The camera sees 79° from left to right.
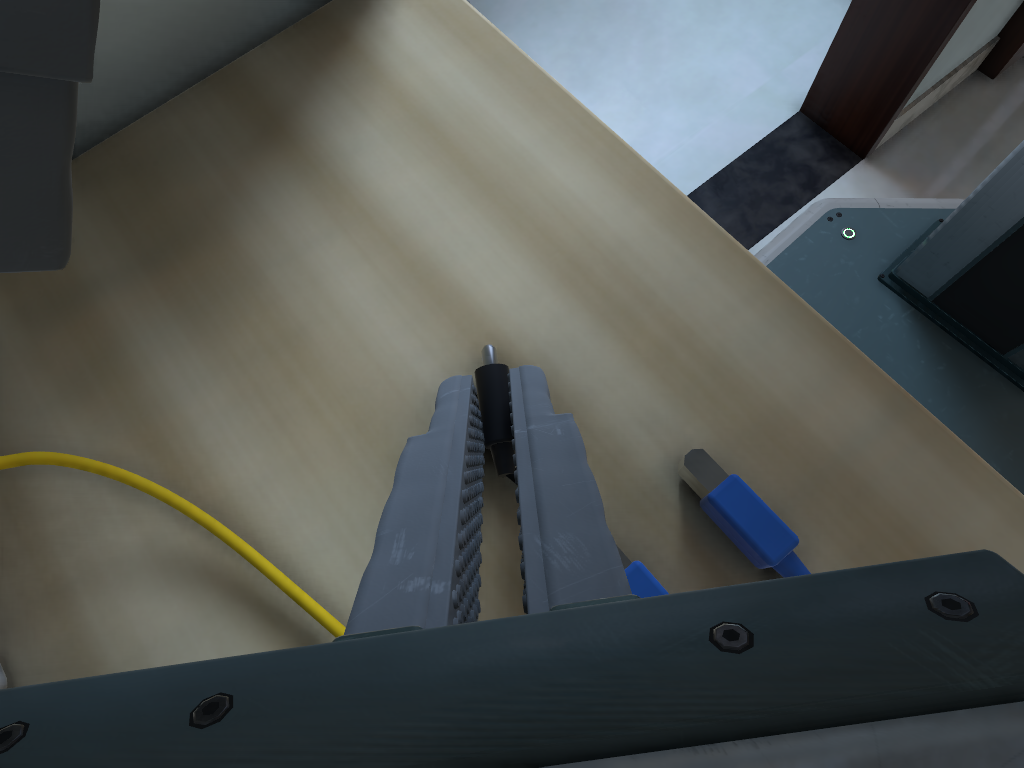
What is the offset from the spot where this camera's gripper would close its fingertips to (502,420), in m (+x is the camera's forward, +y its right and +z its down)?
(-0.006, 0.002, 0.005)

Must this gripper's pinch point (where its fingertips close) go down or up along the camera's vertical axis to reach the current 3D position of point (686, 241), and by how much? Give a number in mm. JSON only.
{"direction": "up", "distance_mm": 60}

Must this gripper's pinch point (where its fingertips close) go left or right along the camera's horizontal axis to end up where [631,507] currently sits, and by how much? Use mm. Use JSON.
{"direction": "right", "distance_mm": 44}

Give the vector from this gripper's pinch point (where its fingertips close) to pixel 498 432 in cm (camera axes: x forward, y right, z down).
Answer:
(-0.7, 0.1, 0.9)

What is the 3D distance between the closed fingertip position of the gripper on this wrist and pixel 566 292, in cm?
5.3

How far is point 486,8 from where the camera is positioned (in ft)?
4.879

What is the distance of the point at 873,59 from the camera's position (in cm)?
111.2

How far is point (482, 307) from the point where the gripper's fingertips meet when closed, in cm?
4.2

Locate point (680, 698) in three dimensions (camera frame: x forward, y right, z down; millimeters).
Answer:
(62, 17, 31)

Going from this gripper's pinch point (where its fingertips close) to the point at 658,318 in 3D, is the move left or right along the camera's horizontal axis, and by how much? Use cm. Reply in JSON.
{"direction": "right", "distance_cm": 5.8}

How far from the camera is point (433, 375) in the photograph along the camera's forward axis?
8.75 inches

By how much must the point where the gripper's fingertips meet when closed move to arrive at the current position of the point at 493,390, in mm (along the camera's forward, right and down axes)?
(-2, -1, -5)

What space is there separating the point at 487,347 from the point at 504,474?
0.045 m

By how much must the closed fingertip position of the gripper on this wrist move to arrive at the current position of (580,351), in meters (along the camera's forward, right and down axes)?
(0.013, 0.030, -0.018)

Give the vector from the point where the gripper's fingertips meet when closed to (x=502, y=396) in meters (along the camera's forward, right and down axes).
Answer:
(-0.002, 0.002, -0.003)

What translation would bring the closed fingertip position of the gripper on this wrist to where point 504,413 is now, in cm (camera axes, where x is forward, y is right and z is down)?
(-0.4, 0.3, 0.3)

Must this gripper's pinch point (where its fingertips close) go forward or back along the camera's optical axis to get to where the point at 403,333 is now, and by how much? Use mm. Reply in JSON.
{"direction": "forward", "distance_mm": 21}

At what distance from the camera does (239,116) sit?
271mm
